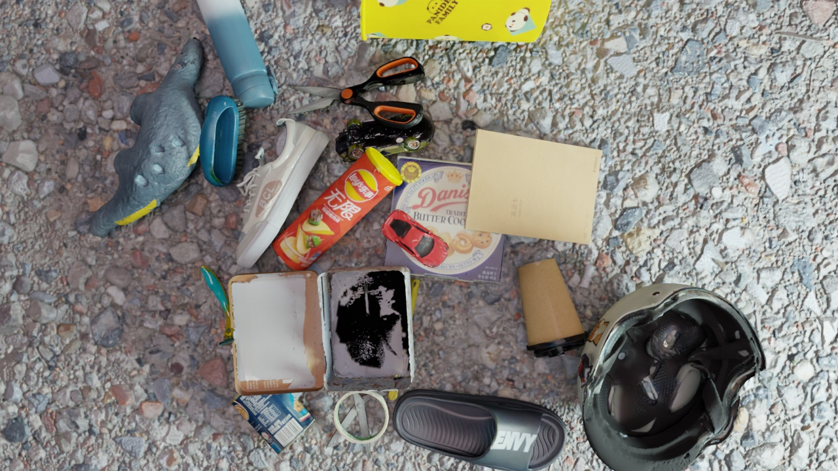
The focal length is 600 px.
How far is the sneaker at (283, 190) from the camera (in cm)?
91.9
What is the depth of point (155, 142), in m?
0.89
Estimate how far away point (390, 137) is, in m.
0.91
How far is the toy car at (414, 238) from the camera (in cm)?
89.5
